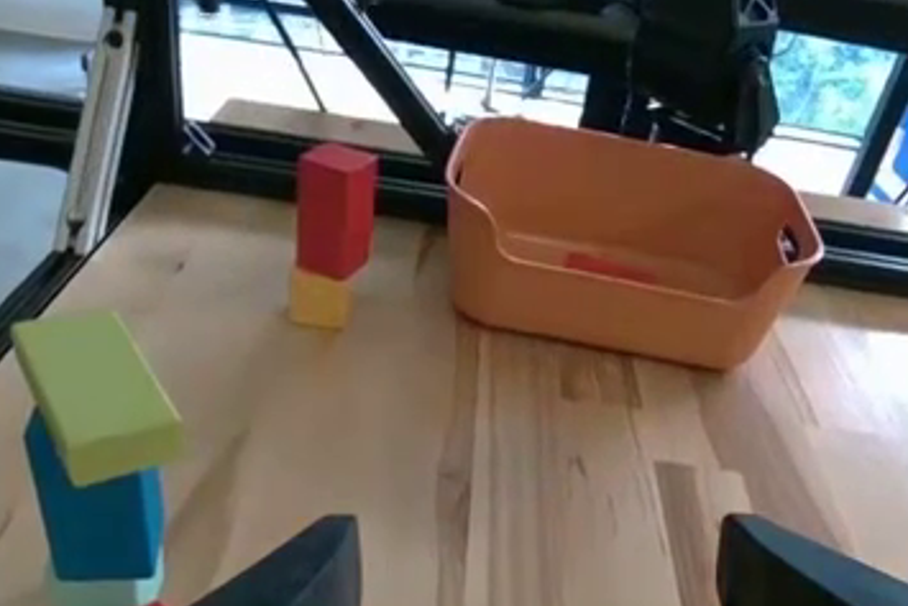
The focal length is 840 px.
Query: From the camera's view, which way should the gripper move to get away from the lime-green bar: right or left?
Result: right
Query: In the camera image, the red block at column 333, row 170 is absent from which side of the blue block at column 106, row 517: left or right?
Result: left
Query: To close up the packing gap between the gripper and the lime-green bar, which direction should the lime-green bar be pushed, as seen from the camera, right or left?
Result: right
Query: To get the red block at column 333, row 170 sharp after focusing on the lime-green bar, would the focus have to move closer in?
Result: no
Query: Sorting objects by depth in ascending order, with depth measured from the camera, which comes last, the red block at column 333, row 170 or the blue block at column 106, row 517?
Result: the red block
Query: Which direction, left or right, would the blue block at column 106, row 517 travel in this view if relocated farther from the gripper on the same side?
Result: left
